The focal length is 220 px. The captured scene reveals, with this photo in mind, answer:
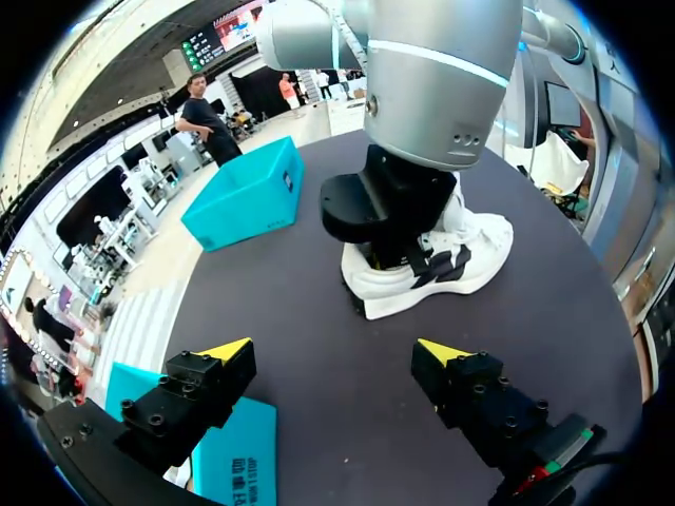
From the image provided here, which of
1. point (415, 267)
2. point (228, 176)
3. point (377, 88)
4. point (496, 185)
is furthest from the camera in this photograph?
point (228, 176)

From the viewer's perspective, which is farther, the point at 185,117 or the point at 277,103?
the point at 277,103

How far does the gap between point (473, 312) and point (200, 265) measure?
0.658m

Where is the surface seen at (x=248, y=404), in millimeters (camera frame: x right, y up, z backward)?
(-107, -180, -217)

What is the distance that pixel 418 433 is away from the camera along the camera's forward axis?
0.190 m

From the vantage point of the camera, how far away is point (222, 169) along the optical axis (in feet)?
2.384

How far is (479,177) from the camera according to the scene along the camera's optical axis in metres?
0.457

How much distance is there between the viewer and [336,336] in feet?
1.033

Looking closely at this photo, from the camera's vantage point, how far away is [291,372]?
294mm

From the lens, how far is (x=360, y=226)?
18.0 centimetres

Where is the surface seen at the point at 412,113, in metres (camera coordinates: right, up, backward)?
(0.044, 0.083, -0.102)

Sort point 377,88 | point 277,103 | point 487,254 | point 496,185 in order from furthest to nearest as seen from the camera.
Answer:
1. point 277,103
2. point 496,185
3. point 487,254
4. point 377,88

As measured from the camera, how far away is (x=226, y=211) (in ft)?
1.627

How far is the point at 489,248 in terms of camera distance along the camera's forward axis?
0.852 feet

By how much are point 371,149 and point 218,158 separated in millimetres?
2193

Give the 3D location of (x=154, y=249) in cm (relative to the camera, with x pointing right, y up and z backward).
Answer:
(-320.7, 16.0, -299.9)

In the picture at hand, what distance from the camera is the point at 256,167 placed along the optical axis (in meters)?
0.774

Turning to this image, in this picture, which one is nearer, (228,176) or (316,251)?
(316,251)

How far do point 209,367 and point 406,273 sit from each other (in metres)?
0.239

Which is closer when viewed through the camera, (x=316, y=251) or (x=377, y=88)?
(x=377, y=88)

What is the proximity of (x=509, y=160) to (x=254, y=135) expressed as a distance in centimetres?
690.2

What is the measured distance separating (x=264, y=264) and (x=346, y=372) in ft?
0.984

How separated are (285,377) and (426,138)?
33.2 cm
